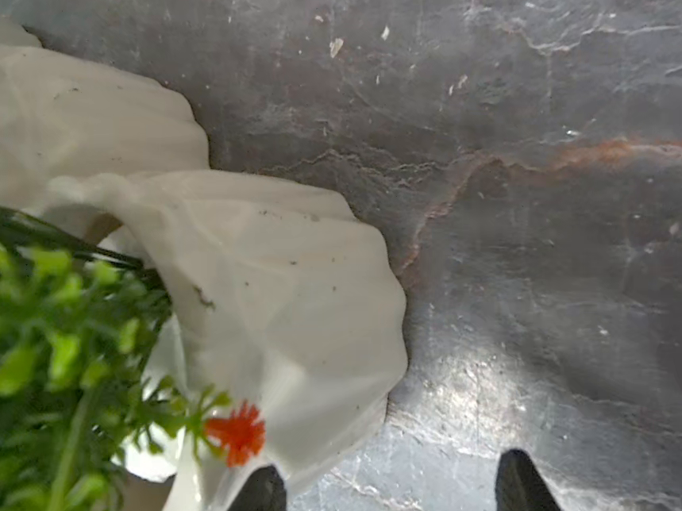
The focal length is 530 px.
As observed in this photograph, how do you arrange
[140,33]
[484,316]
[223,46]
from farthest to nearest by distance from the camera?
[140,33], [223,46], [484,316]

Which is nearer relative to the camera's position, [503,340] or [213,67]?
[503,340]

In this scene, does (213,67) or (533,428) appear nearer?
(533,428)

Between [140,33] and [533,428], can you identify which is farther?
[140,33]

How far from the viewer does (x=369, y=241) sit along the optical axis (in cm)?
16.4

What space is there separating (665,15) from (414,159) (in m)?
0.078

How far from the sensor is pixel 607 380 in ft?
0.463

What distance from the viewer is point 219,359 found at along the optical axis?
0.362ft

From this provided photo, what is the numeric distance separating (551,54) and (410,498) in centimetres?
13.3

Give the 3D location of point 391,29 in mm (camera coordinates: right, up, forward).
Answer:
(17, 70, 169)

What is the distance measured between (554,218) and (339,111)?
7.9cm

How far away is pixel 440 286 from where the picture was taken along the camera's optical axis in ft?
0.542

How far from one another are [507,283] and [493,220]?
0.018 m

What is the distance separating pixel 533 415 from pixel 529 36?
3.99 inches

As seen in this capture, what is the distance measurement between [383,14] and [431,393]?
0.115 meters

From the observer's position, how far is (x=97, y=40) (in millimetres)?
249

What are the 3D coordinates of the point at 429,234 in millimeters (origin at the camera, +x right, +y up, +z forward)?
(28, 7, 166)

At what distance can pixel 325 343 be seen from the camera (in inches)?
5.27

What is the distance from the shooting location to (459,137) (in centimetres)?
15.9

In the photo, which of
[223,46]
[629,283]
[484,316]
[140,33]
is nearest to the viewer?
[629,283]

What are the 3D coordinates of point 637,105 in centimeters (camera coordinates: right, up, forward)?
(7.9, 3.7, 13.3)

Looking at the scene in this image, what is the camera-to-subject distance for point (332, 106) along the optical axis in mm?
183

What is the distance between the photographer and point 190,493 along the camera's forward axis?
4.26 inches
